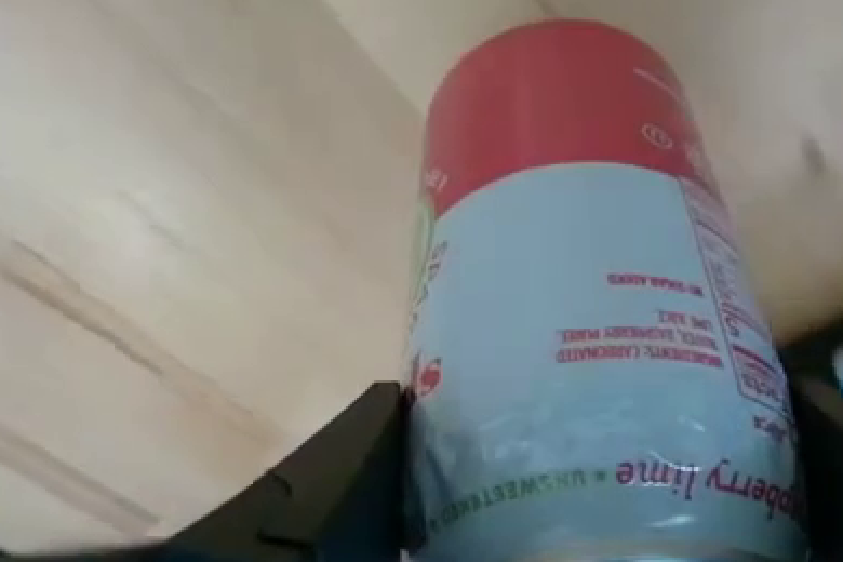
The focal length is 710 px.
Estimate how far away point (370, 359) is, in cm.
25.5
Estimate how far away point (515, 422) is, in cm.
8.1
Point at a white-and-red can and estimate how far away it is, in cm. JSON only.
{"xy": [573, 346], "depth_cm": 8.4}
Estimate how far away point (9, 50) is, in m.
0.196
